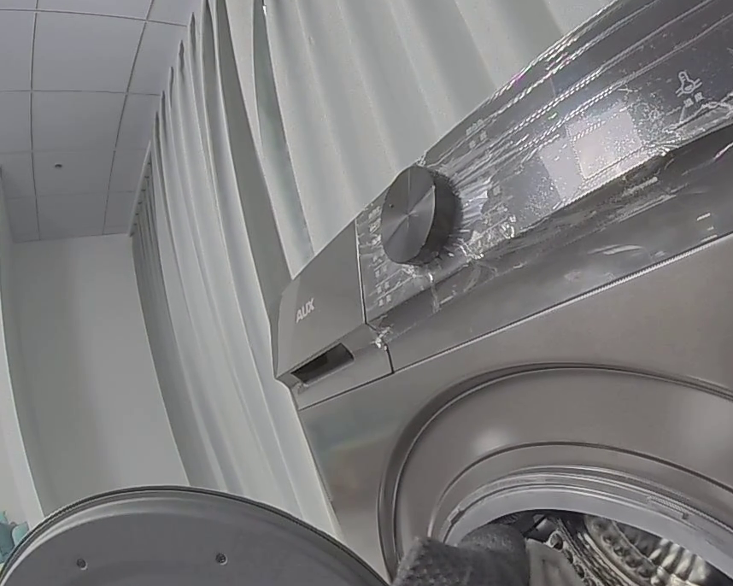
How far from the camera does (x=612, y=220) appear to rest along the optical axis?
0.166m

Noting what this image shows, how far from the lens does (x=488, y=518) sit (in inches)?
10.51

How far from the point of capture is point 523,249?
0.205 m

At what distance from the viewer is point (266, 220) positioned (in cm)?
169.0

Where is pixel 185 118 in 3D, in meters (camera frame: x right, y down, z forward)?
(-0.974, -0.892, 2.281)

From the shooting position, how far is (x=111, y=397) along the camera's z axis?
3.484 m

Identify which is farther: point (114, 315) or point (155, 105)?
point (114, 315)

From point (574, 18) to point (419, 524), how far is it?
2.819ft

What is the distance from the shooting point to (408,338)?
294mm

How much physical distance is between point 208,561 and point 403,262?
0.300m

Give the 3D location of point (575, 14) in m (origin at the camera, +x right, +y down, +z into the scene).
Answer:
(0.355, -0.534, 0.689)

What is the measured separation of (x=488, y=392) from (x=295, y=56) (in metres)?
1.505

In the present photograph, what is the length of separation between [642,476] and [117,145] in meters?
3.844

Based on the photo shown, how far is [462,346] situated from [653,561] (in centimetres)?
50.3

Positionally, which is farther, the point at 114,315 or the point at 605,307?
the point at 114,315

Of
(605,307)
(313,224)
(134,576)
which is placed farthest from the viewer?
(313,224)

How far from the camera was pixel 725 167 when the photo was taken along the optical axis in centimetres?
12.5

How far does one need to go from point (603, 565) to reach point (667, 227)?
0.585m

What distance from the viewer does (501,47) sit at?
81.2 centimetres

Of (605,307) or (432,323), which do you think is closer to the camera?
(605,307)

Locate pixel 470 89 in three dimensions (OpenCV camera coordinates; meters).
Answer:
(0.203, -0.442, 0.895)

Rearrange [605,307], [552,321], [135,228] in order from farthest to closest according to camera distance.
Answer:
1. [135,228]
2. [552,321]
3. [605,307]

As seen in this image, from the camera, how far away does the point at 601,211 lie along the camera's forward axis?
0.552ft
